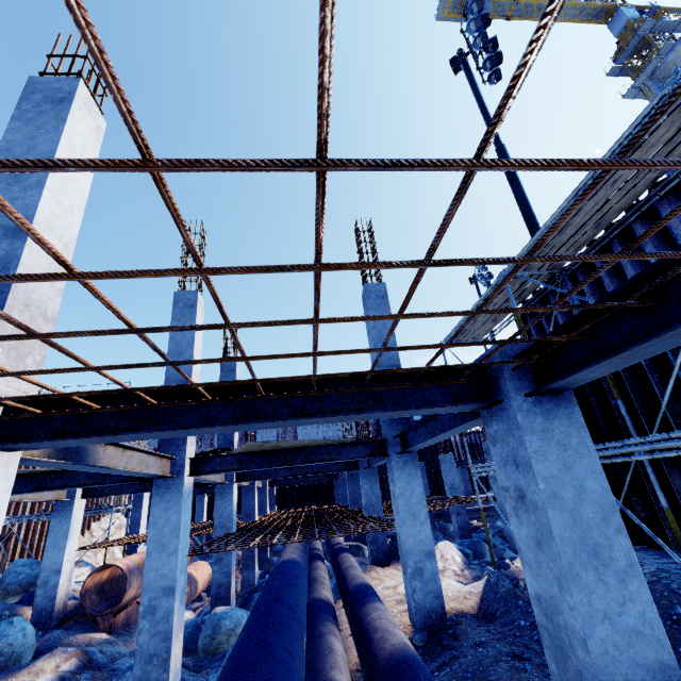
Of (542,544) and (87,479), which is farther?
(87,479)

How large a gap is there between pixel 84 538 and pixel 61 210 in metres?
24.2

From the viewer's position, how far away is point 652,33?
40.2 m

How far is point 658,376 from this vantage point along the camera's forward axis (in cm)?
608

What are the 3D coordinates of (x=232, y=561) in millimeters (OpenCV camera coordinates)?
(-3420, 6991, 10781)

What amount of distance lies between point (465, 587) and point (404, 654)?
17.0ft

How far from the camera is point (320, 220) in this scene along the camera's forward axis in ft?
3.76

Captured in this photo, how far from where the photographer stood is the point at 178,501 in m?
6.88

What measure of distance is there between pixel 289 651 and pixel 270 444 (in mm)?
4210

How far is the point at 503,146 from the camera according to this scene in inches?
450

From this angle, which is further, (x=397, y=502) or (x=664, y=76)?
(x=664, y=76)

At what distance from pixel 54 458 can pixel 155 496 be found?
3.52m

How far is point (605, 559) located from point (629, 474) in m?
5.53

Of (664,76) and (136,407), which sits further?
(664,76)

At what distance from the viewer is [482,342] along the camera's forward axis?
2293mm

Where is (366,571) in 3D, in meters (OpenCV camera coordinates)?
(0.78, 6.94, 10.21)

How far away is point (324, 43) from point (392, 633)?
18.4 ft

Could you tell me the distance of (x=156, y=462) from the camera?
652 centimetres

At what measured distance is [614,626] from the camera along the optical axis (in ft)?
7.88

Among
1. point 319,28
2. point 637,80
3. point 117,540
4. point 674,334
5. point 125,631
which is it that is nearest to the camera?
point 319,28

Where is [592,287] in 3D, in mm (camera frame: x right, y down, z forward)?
(5445, -1140, 7367)

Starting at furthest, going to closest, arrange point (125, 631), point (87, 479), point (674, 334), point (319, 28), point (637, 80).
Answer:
point (637, 80), point (125, 631), point (87, 479), point (674, 334), point (319, 28)

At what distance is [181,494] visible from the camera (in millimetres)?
6938
